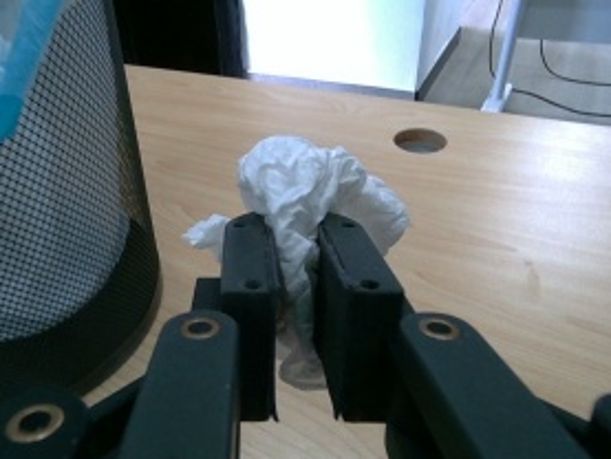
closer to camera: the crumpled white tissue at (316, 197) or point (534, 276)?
The crumpled white tissue at (316, 197)
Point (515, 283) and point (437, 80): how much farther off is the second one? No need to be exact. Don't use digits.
One hundred sixty-nine centimetres
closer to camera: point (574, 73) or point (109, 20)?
Point (109, 20)
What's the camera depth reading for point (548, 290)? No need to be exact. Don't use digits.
Thirty-three centimetres
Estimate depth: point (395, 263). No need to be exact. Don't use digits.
Thirty-five centimetres
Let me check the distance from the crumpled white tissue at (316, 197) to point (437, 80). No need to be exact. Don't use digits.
Two hundred eight centimetres
